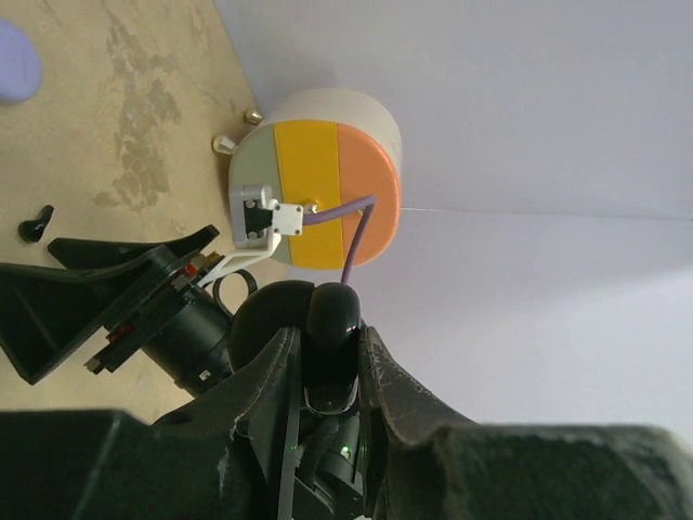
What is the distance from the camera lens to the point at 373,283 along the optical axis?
0.95m

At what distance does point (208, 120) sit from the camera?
552 mm

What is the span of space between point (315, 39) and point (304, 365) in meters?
0.60

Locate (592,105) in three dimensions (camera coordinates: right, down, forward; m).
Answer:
(0.388, -0.255, 0.672)

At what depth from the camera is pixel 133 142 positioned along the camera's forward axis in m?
0.41

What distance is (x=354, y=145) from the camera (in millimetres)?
525

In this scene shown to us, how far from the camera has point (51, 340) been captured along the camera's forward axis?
22.8cm

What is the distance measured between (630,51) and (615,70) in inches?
1.28

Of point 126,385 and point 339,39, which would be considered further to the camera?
point 339,39

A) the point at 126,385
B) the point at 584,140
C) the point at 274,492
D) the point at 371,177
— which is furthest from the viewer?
the point at 584,140

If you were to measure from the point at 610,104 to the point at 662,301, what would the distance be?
1.568ft

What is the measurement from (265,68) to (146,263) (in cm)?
55.0

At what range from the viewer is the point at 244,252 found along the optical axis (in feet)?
0.87

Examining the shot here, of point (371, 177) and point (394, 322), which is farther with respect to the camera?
point (394, 322)

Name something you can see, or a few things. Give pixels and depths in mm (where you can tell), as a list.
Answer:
- lavender round case (13, 60)
- glossy black round charging case (330, 309): 142 mm

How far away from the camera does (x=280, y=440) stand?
88 millimetres

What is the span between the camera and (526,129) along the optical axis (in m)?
0.74

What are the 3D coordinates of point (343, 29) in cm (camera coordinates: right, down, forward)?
(-1.2, -33.3, 59.6)
